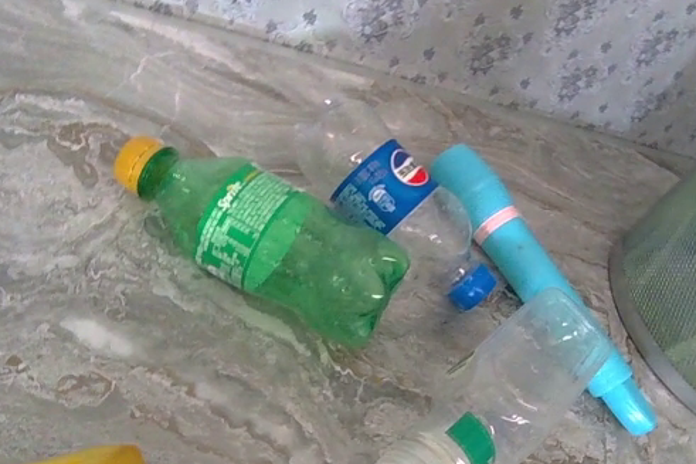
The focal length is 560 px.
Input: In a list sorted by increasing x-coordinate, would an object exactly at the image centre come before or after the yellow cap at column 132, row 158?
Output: after
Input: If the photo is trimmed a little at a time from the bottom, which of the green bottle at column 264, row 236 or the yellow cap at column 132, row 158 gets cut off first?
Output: the green bottle
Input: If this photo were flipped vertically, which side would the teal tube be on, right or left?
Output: right
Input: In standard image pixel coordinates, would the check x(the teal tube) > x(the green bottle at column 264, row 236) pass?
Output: yes
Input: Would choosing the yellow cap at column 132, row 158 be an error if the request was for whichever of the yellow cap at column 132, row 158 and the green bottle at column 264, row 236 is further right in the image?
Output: yes
